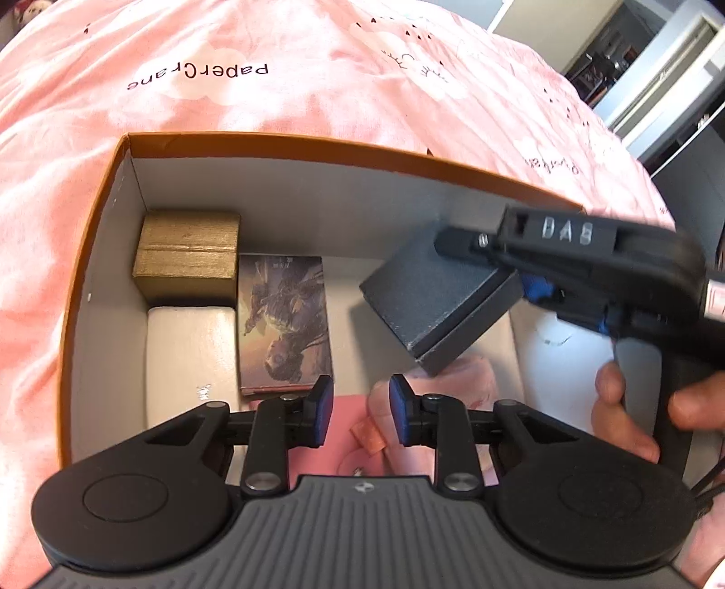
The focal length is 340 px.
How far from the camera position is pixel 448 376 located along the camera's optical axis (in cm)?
19.5

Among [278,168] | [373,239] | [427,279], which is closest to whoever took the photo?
[278,168]

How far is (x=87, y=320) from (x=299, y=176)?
0.12m

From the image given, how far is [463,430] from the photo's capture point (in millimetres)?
80

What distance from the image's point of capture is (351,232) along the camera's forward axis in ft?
0.72

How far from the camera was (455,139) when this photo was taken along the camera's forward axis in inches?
15.13

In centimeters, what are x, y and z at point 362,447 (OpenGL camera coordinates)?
(0.0, -8.8, -19.0)

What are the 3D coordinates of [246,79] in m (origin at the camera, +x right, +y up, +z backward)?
(-0.131, 0.251, -0.304)

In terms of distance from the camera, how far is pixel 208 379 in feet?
0.55

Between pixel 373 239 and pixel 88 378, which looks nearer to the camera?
pixel 88 378

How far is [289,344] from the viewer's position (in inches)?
7.71

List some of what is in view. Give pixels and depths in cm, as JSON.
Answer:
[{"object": "orange box", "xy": [281, 145], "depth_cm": 14.3}, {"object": "gold box", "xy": [188, 256], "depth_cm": 16.0}, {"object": "picture card box", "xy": [286, 322], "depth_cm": 20.0}, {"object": "dark grey box", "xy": [435, 299], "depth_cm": 17.3}, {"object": "bed", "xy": [227, 68], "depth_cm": 29.6}]

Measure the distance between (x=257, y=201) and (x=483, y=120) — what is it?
1.464 ft

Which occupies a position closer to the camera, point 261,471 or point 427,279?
point 261,471

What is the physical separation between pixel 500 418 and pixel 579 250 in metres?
0.06

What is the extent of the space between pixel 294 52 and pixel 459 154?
9.65 inches

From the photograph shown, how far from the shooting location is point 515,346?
0.897 ft

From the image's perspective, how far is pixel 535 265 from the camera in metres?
0.12
